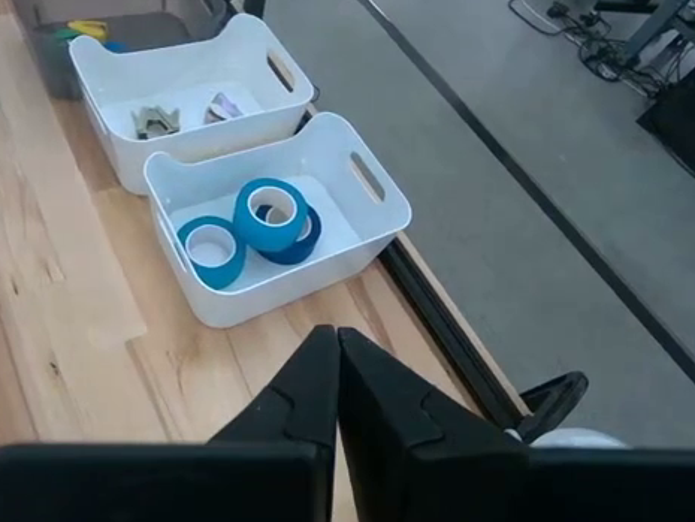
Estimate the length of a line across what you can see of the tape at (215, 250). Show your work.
True size ≈ 6.3 cm
Edges: (200, 218), (232, 282)
Apparent size = √((232 − 200)² + (282 − 218)²) = 72 px
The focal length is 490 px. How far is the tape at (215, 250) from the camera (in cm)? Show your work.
Distance from the camera = focal length × true size ÷ apparent size = 490 × 6.3 ÷ 72 = 42.9 cm
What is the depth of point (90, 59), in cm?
43.2
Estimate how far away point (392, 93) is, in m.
2.011
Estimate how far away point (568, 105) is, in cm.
224.5
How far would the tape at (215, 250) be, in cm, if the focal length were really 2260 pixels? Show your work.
Distance from the camera = focal length × true size ÷ apparent size = 2260 × 6.3 ÷ 72 = 197.8 cm
